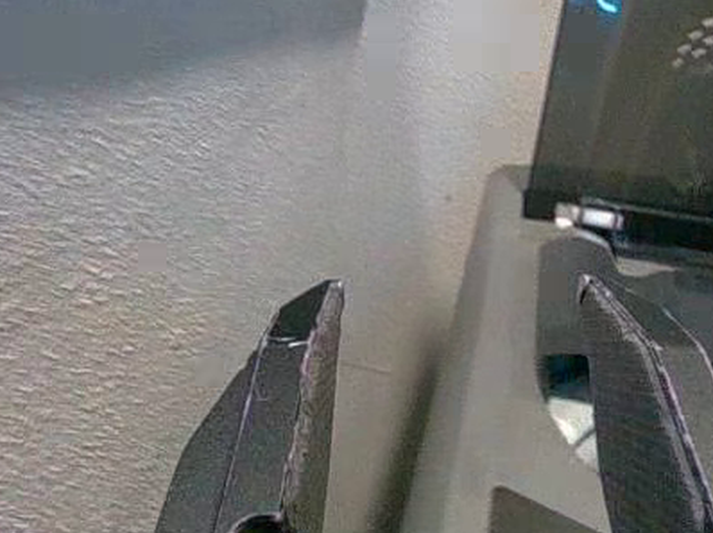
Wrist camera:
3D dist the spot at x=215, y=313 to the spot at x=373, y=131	35.1 cm
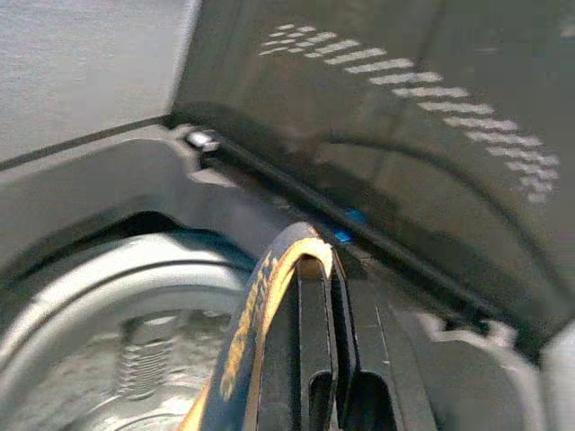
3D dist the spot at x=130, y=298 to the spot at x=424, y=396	42.5 cm
